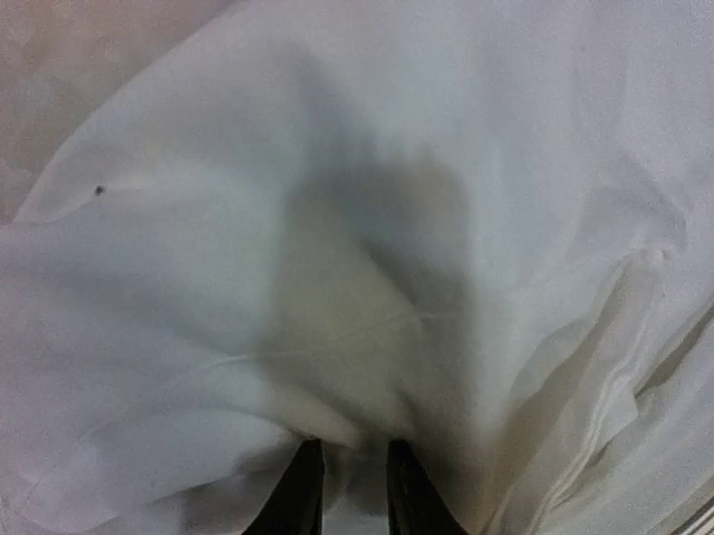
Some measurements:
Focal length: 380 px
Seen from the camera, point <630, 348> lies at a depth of 10 centimeters.
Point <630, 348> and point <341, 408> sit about 9 centimeters from each other.
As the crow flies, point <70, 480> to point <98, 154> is 10 centimeters.
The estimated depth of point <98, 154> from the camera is 8 centimeters.
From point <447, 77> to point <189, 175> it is 7 centimeters.
